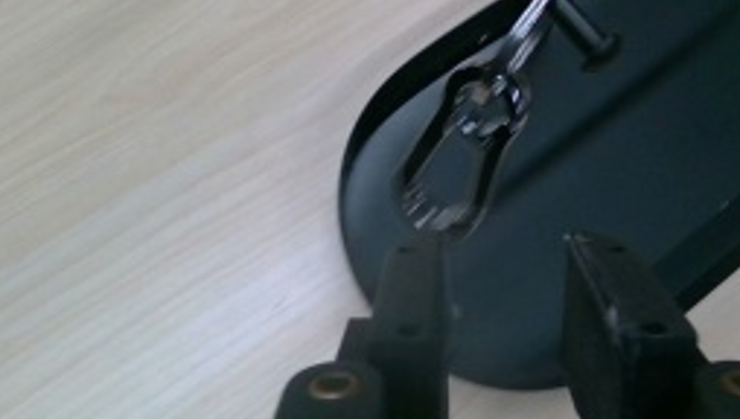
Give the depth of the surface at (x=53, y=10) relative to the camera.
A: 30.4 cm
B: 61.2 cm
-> A
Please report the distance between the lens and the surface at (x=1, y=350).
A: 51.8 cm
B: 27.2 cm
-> B
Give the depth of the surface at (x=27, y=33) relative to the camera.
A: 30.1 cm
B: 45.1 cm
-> A
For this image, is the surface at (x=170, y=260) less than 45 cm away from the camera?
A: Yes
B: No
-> A
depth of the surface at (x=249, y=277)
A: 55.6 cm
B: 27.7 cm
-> B
